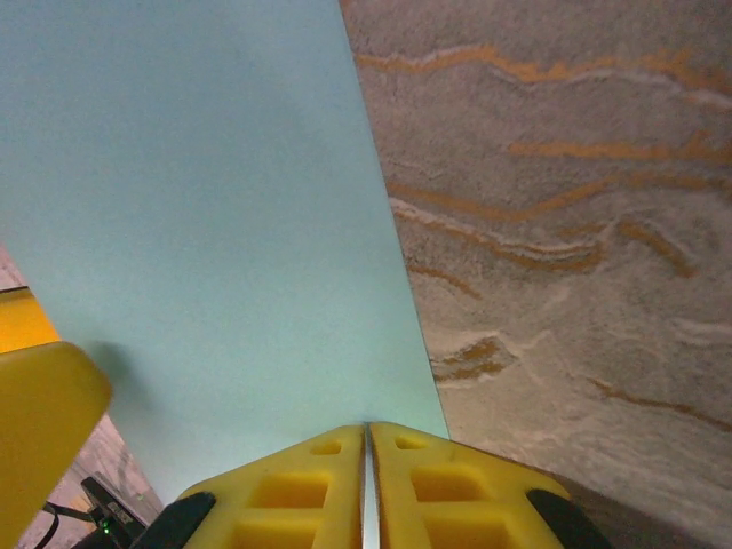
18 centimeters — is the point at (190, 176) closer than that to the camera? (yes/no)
yes

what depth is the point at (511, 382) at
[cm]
6.6 centimeters

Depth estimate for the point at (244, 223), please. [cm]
8.0 centimeters

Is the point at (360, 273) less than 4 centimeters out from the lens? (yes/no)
no

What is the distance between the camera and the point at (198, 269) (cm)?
8.9 centimeters

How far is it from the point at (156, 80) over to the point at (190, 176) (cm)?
1.7 centimeters

